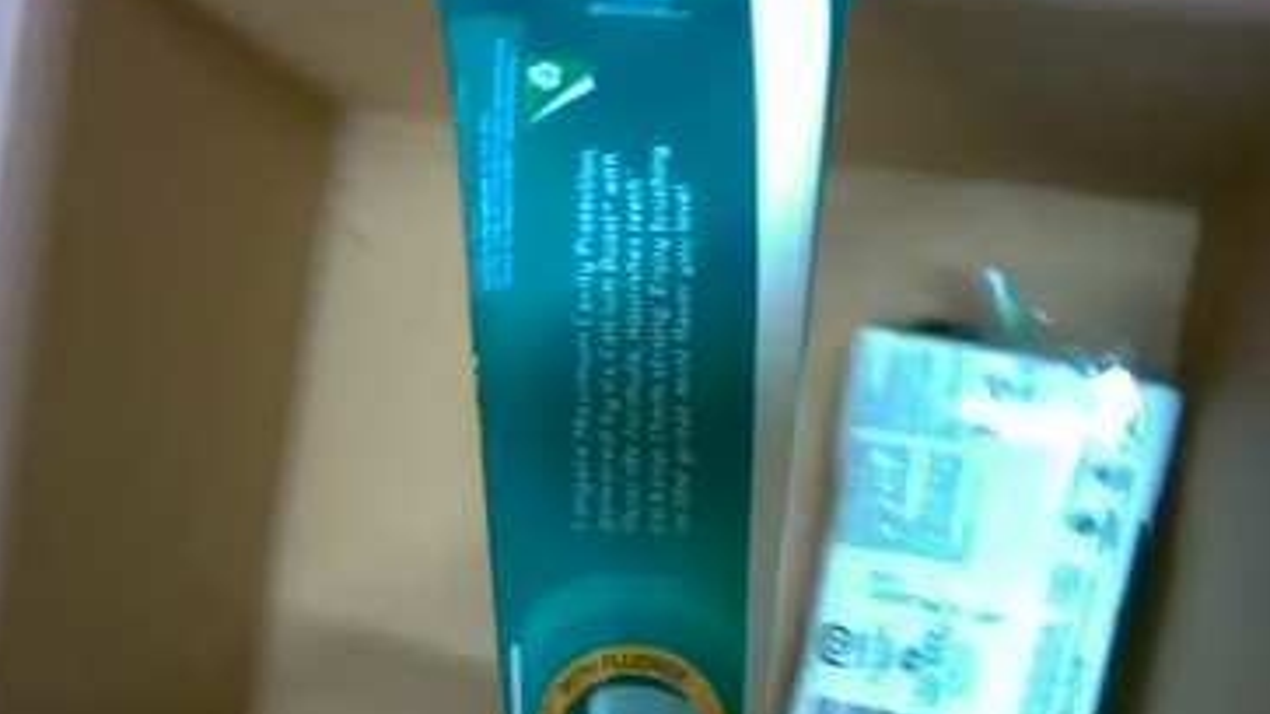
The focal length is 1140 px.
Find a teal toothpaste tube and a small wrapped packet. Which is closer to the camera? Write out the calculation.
Teal toothpaste tube: pixel (635, 425), depth ≈ 7.1 cm
Small wrapped packet: pixel (977, 600), depth ≈ 19.9 cm
Depths: 7.1 < 19.9
Closer to the camera: teal toothpaste tube
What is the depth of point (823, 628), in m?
0.205
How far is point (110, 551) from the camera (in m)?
0.207
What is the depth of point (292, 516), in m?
0.256
